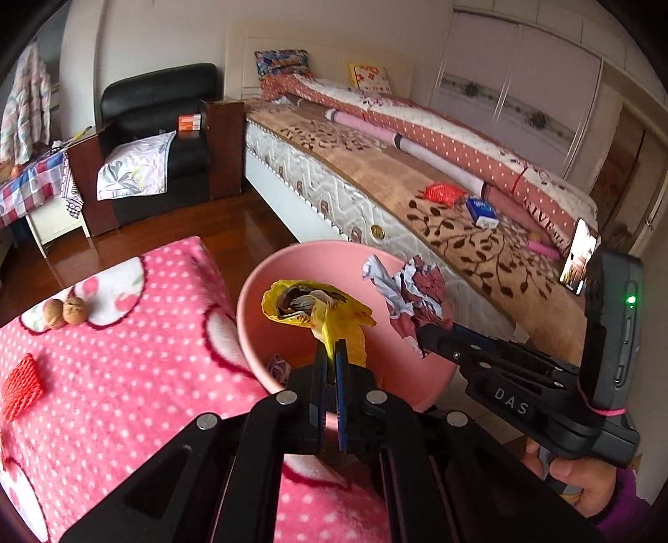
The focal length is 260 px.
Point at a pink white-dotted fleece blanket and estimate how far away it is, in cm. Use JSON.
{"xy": [156, 357], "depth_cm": 20.3}
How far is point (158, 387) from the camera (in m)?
0.184
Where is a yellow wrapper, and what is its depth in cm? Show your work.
Position in the image: (335, 321)
Opposite edges: (272, 285), (364, 342)
Apparent size = √((364 − 272)² + (342 − 285)²) = 108 px
Physical size ≈ 5.8 cm
Depth = focal length × physical size ÷ apparent size = 260 × 5.8 ÷ 108 = 14.0 cm
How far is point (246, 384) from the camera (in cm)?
20.0
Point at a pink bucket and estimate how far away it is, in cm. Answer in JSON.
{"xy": [291, 261], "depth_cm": 29.5}
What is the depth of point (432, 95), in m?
2.219
